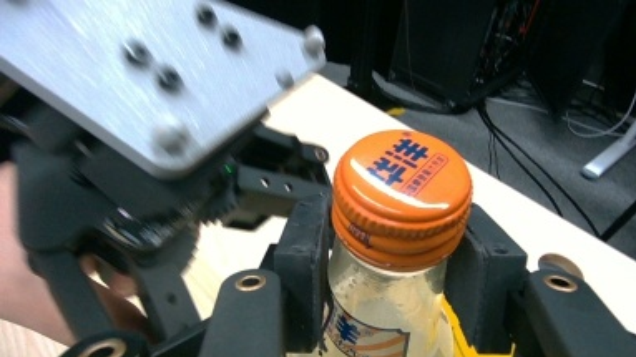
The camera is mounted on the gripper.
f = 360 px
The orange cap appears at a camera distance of 6.8 centimetres.
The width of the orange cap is 2.6 centimetres.
